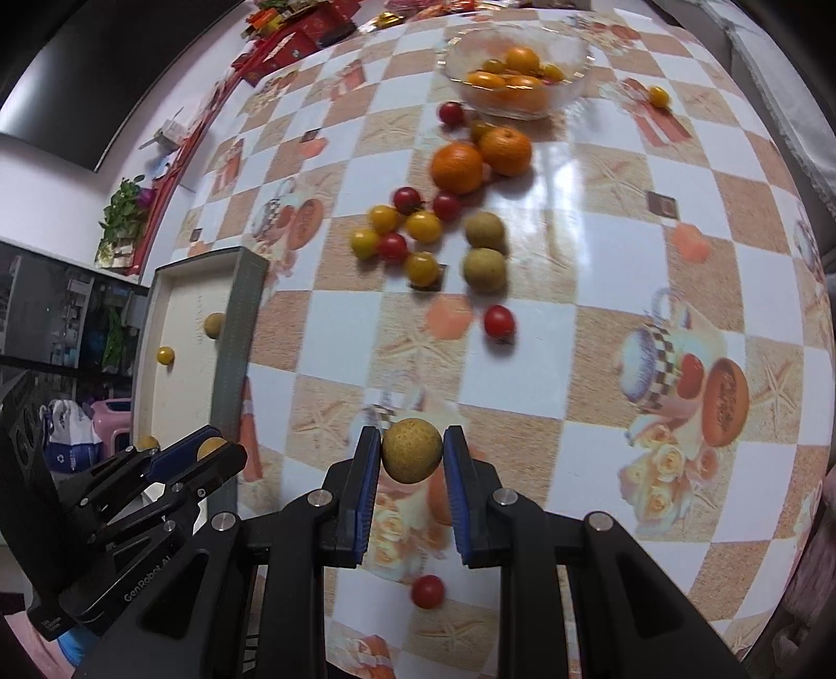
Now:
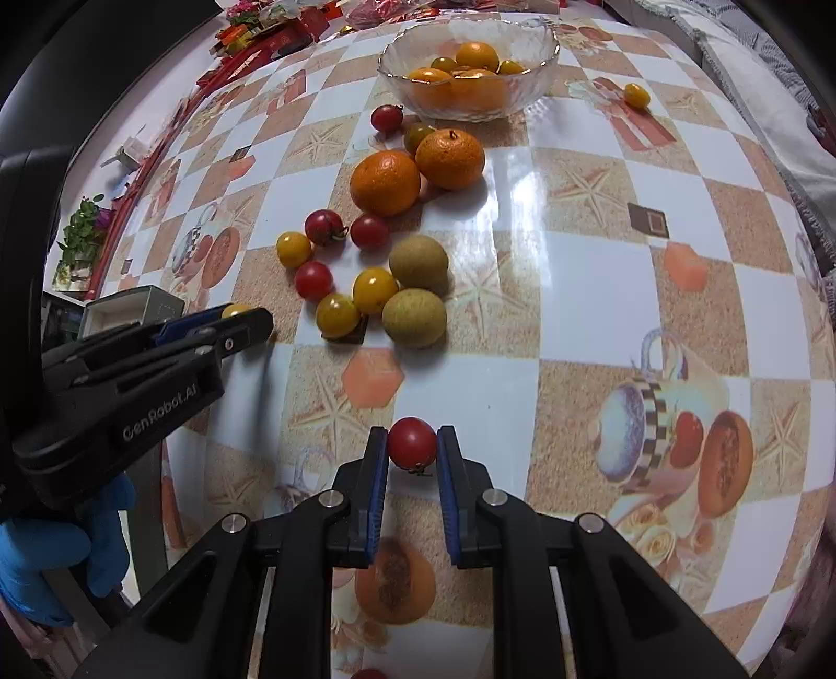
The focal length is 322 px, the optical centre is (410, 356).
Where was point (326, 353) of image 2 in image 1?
[412, 298]
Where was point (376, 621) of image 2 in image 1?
[442, 525]
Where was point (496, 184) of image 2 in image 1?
[541, 171]
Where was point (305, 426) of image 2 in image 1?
[393, 356]
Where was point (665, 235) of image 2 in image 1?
[675, 217]
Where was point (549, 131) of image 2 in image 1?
[585, 129]
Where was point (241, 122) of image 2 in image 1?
[304, 106]
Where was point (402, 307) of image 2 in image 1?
[475, 259]
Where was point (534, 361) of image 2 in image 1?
[572, 306]
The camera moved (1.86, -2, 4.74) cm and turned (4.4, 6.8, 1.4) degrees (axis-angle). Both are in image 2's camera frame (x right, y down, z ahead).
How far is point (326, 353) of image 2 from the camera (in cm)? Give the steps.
In image 1: (412, 298)
Lens distortion: small
With the camera's turn undone = (412, 298) rotated by (-4.4, -6.8, -1.4) degrees = (373, 323)
Parallax in x = 373 - 326 = 47 px
Pixels from centre = 373 - 410 = -37 px
Depth = (focal length · move right - pixels from centre · move ahead) / parallax = (322 · 1.86 - (-37) · 4.74) / 47 = (598.92 - (-175.38)) / 47 = 774.3 / 47 = 16.5 cm
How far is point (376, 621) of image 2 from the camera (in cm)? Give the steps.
In image 1: (442, 525)
Lens distortion: too large to triangulate
Estimated depth ≈ 12.4 cm
